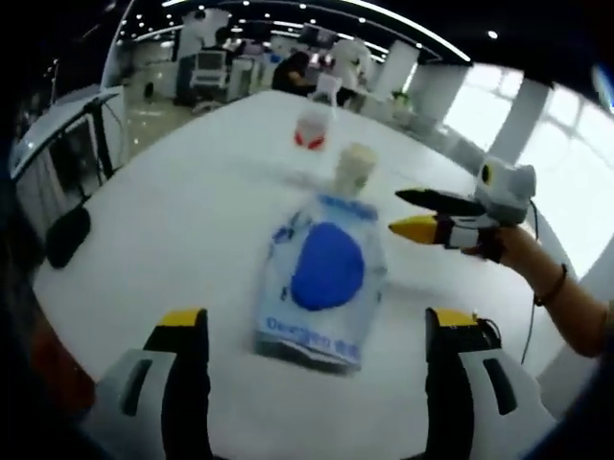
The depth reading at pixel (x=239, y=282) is 0.183 metres.
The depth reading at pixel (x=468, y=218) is 0.175 metres.
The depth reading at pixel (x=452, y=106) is 2.968 metres.
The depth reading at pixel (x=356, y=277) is 0.214 metres.
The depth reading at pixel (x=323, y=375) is 0.142 metres.
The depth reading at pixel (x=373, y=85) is 4.186 metres.
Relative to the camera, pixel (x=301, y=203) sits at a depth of 0.293 metres.
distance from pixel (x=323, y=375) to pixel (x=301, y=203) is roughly 0.222 metres
